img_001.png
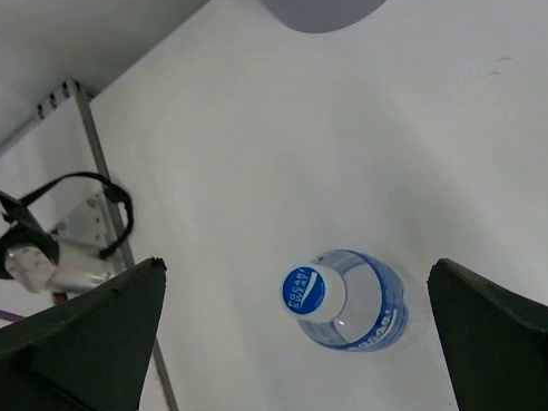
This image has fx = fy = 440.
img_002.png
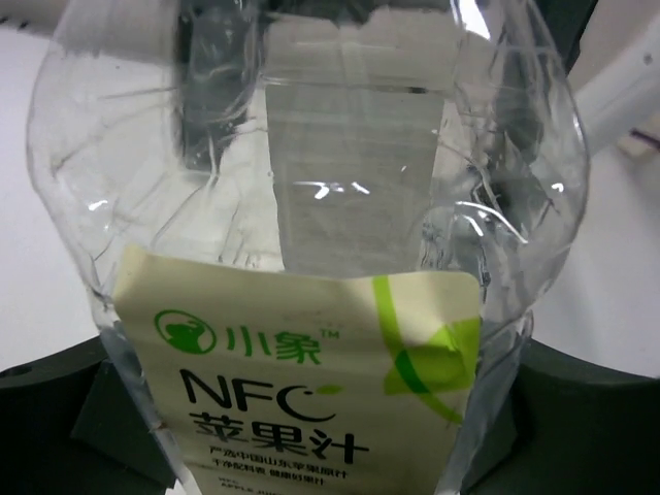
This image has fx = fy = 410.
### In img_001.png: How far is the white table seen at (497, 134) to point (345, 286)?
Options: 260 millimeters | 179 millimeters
260 millimeters

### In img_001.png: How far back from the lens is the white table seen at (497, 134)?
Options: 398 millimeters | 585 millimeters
398 millimeters

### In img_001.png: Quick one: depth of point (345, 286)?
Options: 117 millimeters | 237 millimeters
237 millimeters

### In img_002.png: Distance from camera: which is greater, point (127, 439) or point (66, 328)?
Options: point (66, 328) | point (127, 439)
point (66, 328)

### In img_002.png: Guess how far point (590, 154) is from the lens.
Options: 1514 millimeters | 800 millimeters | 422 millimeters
422 millimeters

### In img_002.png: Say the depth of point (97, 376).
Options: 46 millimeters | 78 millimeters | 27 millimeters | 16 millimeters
78 millimeters

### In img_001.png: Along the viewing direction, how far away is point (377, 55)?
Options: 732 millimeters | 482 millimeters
482 millimeters

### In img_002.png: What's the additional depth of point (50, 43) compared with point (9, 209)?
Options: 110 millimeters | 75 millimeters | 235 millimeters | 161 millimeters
110 millimeters

